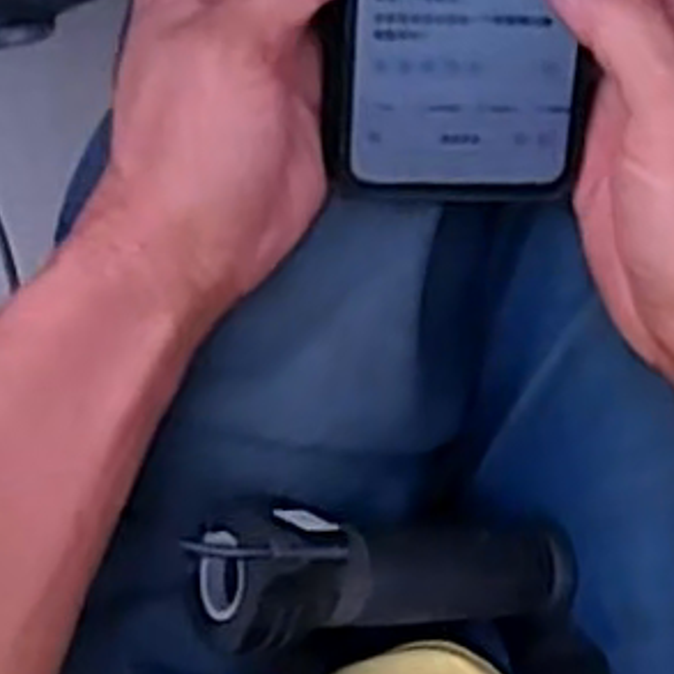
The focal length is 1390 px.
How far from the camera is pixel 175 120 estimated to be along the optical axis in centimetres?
38.5

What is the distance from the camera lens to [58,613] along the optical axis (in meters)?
0.403

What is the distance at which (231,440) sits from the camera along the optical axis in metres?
0.460

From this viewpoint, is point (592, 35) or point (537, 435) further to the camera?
point (537, 435)

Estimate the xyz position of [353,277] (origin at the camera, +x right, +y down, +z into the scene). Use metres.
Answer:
(0.005, -0.020, 0.457)

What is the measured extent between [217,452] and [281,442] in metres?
0.021

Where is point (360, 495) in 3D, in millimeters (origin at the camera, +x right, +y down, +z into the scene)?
(8, 54, 488)

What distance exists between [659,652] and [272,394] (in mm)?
153

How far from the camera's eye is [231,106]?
383mm

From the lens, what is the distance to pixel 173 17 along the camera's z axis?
0.393 meters

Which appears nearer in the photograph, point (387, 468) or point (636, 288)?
point (636, 288)

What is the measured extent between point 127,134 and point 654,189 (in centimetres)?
14.9

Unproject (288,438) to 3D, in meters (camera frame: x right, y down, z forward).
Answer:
(-0.016, 0.033, 0.464)

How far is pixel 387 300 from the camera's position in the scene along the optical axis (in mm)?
459

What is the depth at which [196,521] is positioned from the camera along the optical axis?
462 millimetres

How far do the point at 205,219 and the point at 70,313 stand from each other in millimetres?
46

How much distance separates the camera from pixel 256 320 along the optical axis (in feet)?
1.491

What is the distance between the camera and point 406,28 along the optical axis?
1.369 feet

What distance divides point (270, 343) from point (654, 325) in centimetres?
12.6

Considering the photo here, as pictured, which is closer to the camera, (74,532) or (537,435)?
(74,532)

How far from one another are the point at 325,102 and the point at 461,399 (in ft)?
0.444
